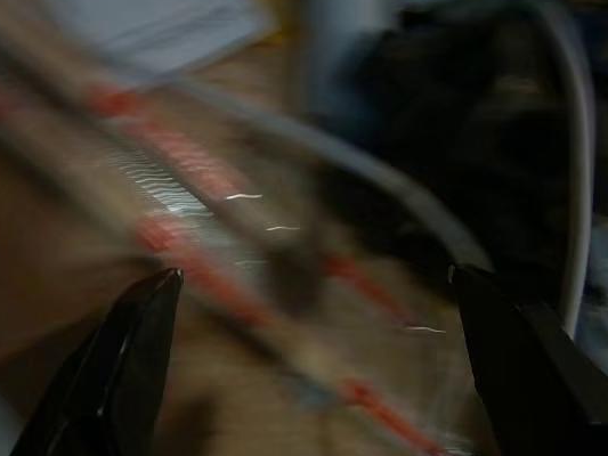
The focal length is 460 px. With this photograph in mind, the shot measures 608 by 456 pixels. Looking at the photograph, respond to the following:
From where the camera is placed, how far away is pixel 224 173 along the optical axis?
0.469 ft

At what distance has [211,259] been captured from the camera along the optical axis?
0.134m

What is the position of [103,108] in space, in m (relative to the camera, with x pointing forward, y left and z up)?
(0.117, 0.053, 0.031)

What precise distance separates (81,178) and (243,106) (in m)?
0.059

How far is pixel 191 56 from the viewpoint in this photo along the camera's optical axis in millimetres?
139

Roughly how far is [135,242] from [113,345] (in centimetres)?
5.1

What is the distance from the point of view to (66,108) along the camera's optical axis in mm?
113

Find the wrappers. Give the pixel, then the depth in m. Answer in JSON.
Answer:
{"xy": [256, 278], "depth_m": 0.145}

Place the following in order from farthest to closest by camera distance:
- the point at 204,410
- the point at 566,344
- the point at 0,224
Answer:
1. the point at 204,410
2. the point at 0,224
3. the point at 566,344

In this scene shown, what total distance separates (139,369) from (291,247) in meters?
0.085

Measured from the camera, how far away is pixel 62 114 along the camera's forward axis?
11.2cm

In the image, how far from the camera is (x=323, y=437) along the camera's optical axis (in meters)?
0.159

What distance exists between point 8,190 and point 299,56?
107 millimetres

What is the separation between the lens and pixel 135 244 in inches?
4.74

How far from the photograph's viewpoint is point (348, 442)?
0.538 ft

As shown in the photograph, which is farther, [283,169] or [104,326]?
[283,169]

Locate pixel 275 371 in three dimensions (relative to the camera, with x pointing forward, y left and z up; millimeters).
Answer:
(150, 9, -46)

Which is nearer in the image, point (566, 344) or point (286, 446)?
point (566, 344)
